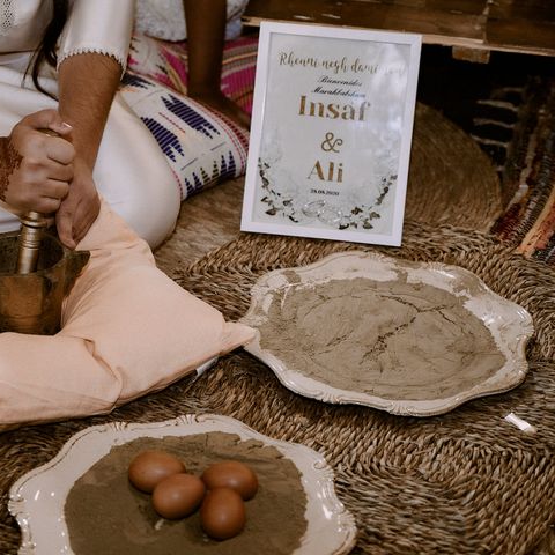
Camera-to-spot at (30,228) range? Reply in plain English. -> The range from the camera to the spot at (30,228) is 5.5 feet.
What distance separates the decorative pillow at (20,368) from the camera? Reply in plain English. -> In camera coordinates, the decorative pillow at (20,368) has a depth of 5.3 feet.
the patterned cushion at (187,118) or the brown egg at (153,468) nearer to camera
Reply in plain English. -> The patterned cushion at (187,118) and the brown egg at (153,468) differ in depth, and the closer of them is the brown egg.
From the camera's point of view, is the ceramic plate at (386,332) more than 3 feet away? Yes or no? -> yes
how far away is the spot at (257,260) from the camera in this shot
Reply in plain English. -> The spot at (257,260) appears at a camera distance of 6.6 feet.
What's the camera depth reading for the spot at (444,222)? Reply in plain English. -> The spot at (444,222) appears at a camera distance of 7.0 feet.
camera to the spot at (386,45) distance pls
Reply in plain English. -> The distance from the camera to the spot at (386,45) is 6.8 feet.
